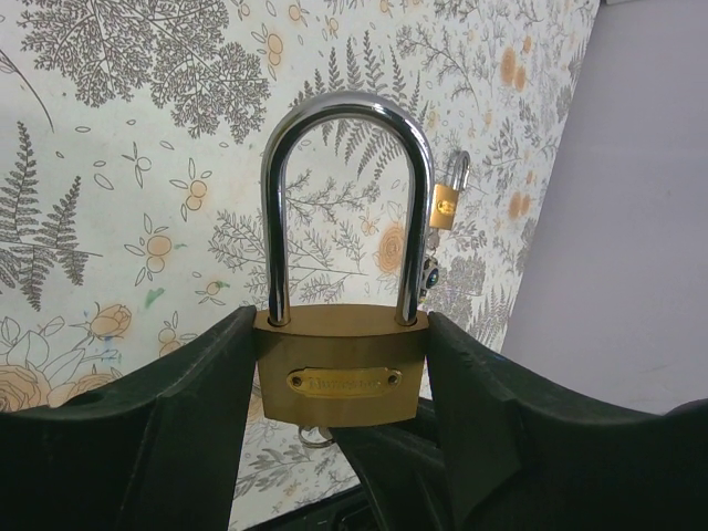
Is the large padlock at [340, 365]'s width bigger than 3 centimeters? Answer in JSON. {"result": true}
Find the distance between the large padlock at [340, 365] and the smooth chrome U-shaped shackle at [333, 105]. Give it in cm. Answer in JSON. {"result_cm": 7.6}
